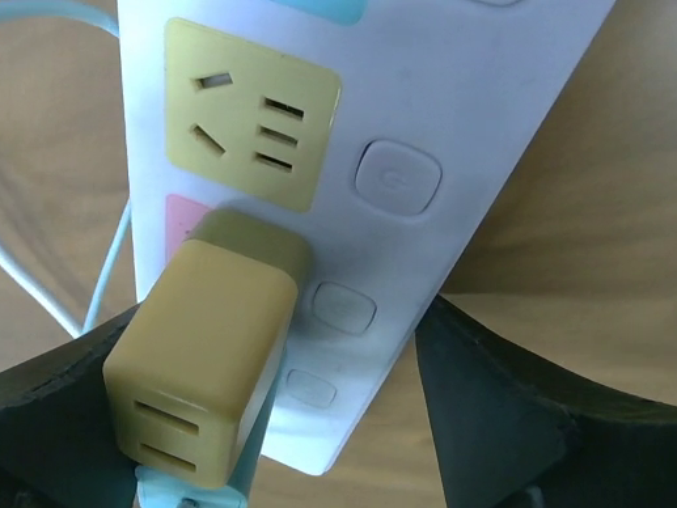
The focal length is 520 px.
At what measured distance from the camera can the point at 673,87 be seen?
9.9cm

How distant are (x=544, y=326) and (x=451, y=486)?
5.8cm

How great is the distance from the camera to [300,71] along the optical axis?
0.080 metres

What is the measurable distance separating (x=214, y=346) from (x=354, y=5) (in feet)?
0.190

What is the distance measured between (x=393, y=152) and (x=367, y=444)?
0.595 feet

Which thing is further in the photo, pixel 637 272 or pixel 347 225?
pixel 637 272

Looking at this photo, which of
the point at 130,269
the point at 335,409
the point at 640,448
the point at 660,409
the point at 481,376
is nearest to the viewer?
the point at 640,448

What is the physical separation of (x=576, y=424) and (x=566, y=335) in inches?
3.77

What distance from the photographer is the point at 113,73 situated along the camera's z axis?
0.457 ft

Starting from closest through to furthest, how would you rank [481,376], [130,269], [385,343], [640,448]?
[640,448], [481,376], [385,343], [130,269]

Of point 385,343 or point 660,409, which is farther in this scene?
point 385,343

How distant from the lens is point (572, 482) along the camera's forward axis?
63mm

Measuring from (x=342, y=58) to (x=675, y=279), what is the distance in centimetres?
10.1

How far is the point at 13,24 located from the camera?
13.9 cm

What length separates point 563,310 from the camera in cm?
14.5

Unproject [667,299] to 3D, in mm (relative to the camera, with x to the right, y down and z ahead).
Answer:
(81, 11, 132)

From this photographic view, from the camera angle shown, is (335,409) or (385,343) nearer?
(385,343)

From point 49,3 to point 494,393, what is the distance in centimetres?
14.2

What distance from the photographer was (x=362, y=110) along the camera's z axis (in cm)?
8.2

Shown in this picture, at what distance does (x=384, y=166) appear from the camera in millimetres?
89

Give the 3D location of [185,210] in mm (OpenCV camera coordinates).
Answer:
(-33, -9, 109)

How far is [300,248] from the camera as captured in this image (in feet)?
0.341

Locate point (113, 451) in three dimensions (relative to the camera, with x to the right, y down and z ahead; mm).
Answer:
(-46, 40, 104)
